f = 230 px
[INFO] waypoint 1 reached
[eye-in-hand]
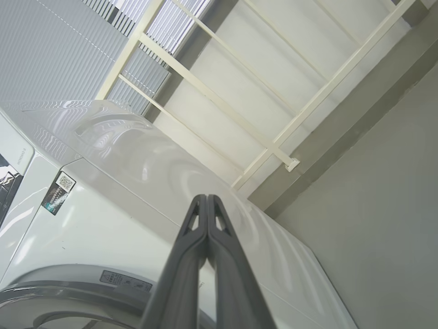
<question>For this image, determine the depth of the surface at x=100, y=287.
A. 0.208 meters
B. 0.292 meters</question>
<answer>B</answer>
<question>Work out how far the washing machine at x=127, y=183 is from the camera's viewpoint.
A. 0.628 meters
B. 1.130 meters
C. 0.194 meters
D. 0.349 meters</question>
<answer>D</answer>
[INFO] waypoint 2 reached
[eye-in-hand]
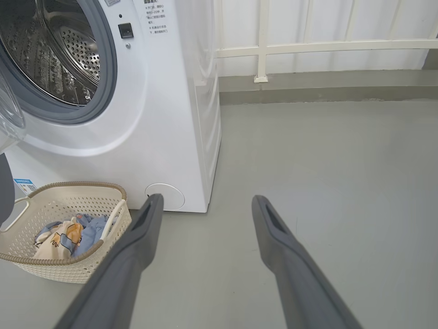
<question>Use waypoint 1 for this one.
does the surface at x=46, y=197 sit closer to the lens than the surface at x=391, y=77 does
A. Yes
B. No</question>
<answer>A</answer>
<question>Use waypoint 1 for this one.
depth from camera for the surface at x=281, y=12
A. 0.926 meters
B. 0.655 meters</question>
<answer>A</answer>
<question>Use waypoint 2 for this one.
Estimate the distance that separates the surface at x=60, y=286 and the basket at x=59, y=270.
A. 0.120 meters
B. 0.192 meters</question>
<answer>A</answer>
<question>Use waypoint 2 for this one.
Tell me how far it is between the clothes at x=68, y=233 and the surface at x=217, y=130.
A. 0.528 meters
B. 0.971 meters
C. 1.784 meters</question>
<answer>A</answer>
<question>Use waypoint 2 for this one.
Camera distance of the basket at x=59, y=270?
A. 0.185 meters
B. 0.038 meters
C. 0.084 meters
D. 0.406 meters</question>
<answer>D</answer>
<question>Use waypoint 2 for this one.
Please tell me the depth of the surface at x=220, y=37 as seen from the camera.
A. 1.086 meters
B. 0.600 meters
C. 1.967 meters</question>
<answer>A</answer>
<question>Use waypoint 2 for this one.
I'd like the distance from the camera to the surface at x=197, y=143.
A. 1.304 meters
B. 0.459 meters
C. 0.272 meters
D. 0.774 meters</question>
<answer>B</answer>
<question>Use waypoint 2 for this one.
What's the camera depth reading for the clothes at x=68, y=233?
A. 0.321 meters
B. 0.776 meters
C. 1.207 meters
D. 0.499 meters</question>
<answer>D</answer>
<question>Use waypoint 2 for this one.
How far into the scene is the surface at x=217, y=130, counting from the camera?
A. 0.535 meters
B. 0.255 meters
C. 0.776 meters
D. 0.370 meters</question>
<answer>C</answer>
